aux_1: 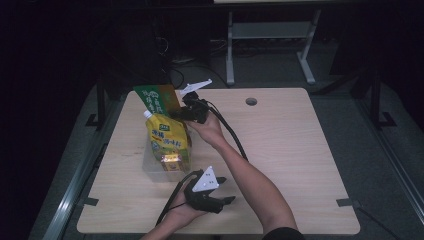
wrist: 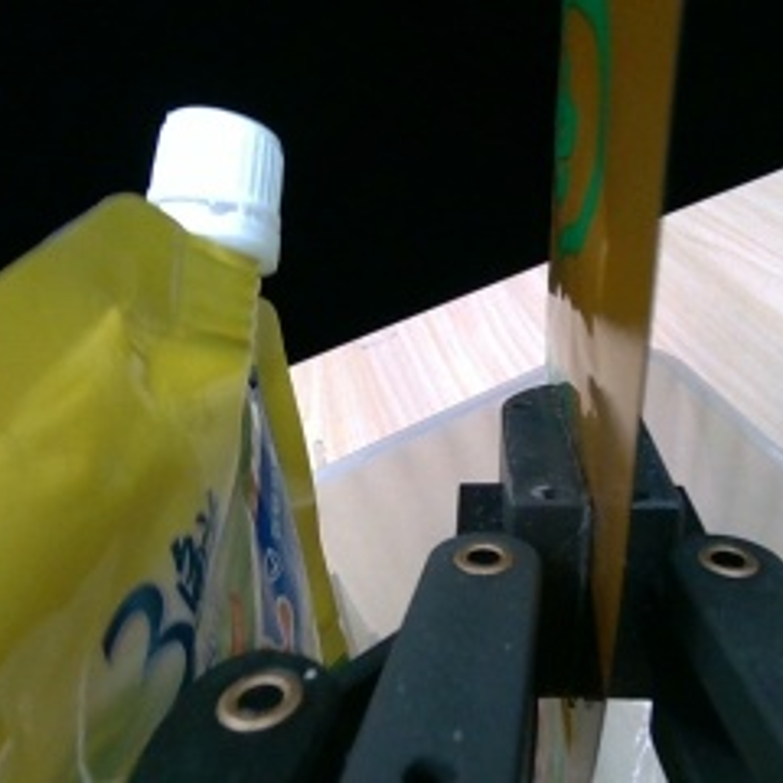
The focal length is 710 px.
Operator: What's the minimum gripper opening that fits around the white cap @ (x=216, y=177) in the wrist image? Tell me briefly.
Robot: Something like 0.8 in.
